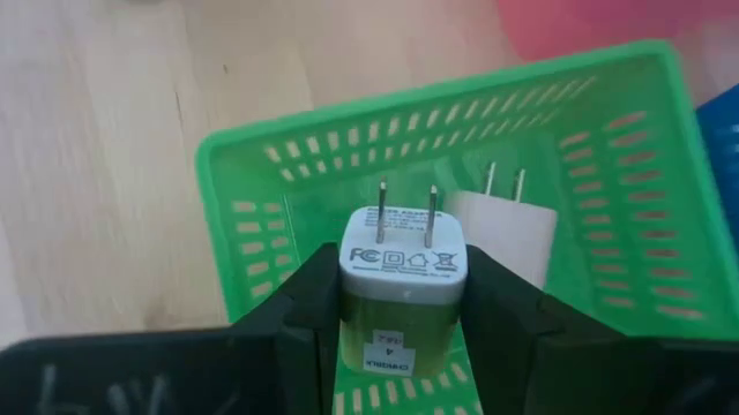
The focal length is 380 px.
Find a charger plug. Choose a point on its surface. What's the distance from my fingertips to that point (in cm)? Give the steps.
Where the fingertips would meet: pixel (408, 272), depth ≈ 10.9 cm
Charger plug: pixel (403, 259), depth ≈ 9.7 cm
Ahead = object depth - fingertip depth = 9.7 - 10.9 = -1.2 cm
Right of the fingertips ≈ -0.2 cm
Down from the fingertips ≈ -0.5 cm
Total distance = sqrt(ahead^2 + right^2 + down^2) = sqrt((-1.2)^2 + (-0.2)^2 + (-0.5)^2) = 1.3 cm
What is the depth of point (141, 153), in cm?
16.6
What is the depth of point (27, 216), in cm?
16.2
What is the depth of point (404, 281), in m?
0.09
